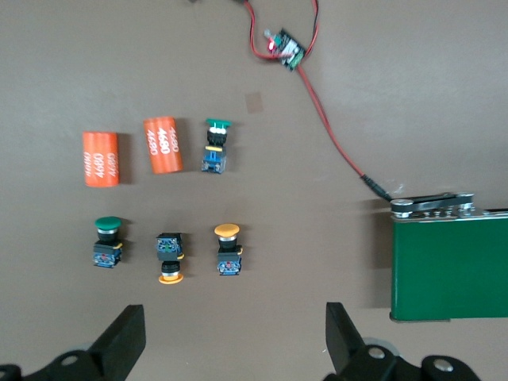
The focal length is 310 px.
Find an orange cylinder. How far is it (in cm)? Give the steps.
Location: (161, 135)
Opposite edges: (158, 118), (167, 172)
Size in the image = √((167 - 158)² + (172 - 118)²) = 55 px
Physical size ≈ 7.9 cm
Depth = focal length × physical size / size in the image = 310 × 7.9 / 55 = 44.5 cm
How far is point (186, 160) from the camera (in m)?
0.49
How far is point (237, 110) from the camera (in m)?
0.47
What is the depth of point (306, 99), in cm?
45.7
